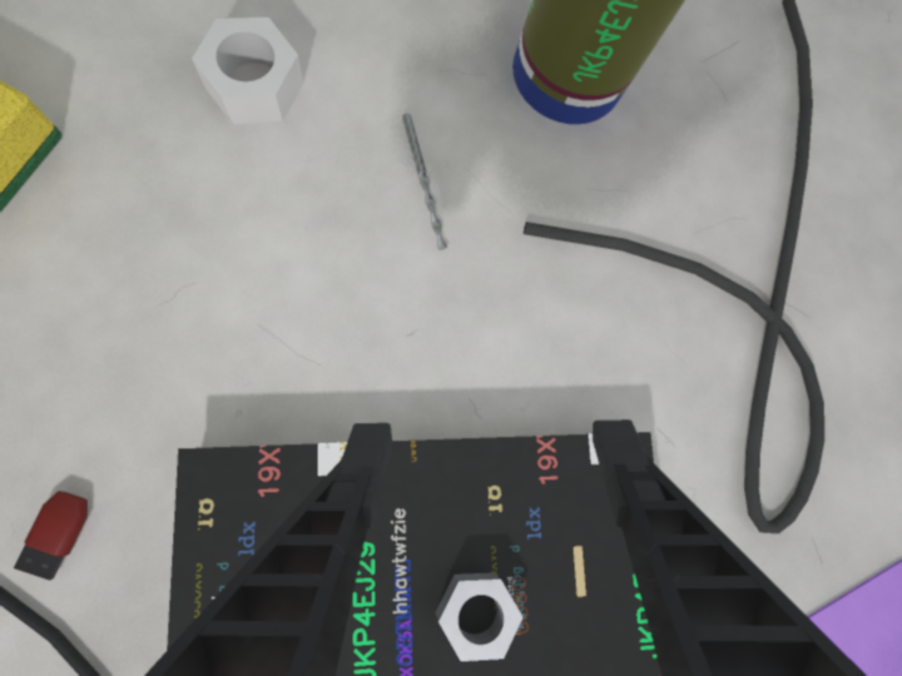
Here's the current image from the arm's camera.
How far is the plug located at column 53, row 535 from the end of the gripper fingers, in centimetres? 17.6 centimetres
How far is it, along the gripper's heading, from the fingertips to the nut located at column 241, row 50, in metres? 0.159 metres
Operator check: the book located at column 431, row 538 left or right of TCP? left
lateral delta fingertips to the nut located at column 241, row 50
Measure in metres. left by 0.114 metres
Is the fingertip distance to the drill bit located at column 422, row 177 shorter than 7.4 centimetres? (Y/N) N
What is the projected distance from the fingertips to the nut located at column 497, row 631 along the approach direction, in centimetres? 1.2 centimetres
